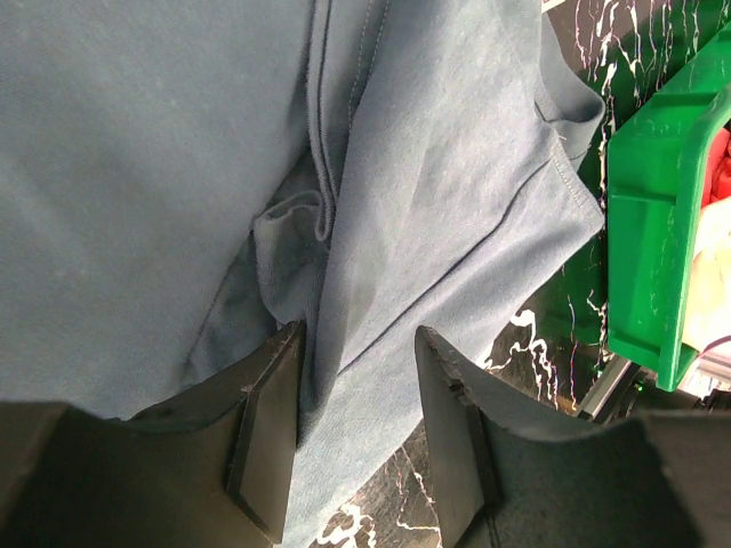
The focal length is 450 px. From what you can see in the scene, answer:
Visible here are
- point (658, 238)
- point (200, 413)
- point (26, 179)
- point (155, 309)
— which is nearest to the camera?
point (200, 413)

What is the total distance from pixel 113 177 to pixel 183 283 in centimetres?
3.5

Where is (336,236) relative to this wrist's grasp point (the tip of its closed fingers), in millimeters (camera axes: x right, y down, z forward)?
(-8, -33, -5)

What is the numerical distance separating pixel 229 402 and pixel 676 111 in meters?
0.34

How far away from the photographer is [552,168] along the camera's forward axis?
0.23 m

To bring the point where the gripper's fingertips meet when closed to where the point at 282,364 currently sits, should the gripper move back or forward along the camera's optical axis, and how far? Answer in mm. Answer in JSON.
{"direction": "back", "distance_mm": 40}

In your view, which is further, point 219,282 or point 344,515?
point 344,515

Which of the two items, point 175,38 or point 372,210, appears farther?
point 372,210

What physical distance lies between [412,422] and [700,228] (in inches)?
13.93

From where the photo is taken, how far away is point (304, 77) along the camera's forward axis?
140 millimetres

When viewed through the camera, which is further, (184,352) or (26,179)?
(184,352)

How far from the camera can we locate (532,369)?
0.33m

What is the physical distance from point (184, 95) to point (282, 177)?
3.7cm

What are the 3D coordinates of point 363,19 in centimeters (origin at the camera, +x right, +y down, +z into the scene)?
(-0.1, -8.4, 14.3)

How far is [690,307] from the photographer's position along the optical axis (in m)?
0.42

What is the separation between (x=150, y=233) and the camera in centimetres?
12.5

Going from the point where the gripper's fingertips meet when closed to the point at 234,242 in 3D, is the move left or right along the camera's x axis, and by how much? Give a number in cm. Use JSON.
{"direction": "left", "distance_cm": 4.0}

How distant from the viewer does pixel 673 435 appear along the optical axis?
34 millimetres

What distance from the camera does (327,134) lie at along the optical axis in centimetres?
14.5

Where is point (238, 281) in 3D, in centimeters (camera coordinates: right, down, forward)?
(-4.2, 0.1, 14.7)

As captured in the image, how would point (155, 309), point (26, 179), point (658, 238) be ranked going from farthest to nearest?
point (658, 238)
point (155, 309)
point (26, 179)

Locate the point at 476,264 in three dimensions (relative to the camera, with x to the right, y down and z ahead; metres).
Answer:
(0.052, -0.007, 0.210)

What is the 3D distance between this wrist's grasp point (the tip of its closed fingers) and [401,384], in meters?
0.06

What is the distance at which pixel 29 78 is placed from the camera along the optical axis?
0.10m

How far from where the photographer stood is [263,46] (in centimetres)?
13.0
